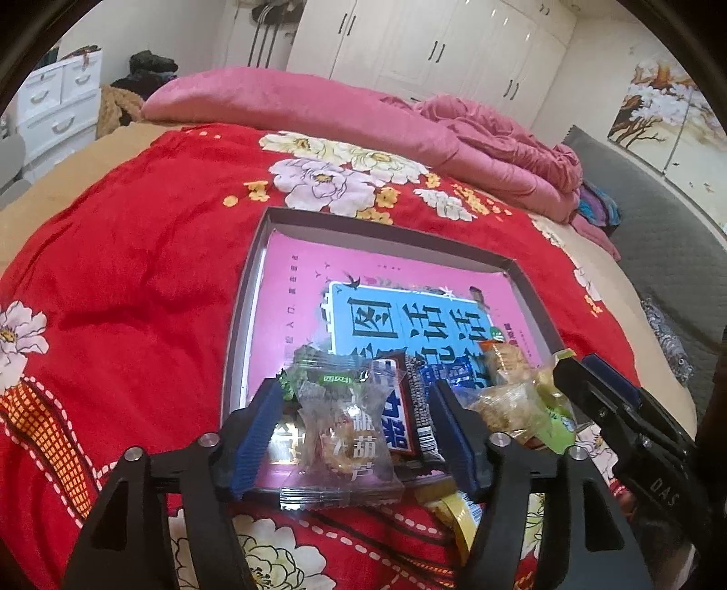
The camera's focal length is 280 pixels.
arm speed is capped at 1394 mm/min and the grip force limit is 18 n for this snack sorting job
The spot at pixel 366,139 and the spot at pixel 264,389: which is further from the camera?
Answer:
spot at pixel 366,139
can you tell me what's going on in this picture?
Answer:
a black gripper is reaching over a shallow box of wrapped snacks that sits on a red floral cover on a bed, with white cabinets in the background.
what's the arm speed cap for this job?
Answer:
the arm speed is capped at 1394 mm/min.
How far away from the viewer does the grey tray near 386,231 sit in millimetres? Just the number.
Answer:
278
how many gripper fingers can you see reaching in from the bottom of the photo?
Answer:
two fingers
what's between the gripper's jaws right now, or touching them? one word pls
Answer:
packet
